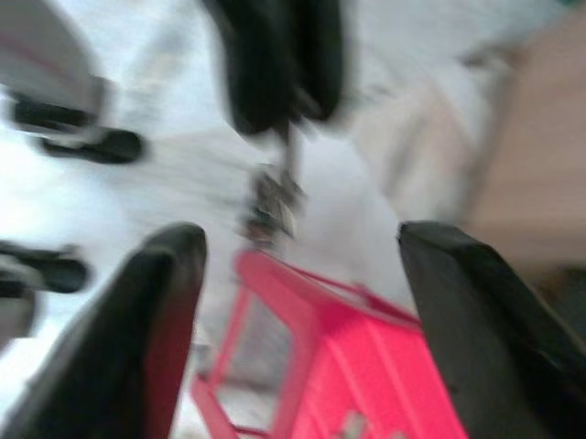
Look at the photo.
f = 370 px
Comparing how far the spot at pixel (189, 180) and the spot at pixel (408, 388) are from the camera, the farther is the spot at pixel (189, 180).
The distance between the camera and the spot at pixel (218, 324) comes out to 30 inches.
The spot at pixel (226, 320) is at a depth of 30 inches.
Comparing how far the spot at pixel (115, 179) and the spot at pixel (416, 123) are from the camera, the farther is the spot at pixel (416, 123).
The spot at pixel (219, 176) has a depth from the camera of 31 inches.
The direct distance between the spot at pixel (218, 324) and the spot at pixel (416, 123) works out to 27 inches.
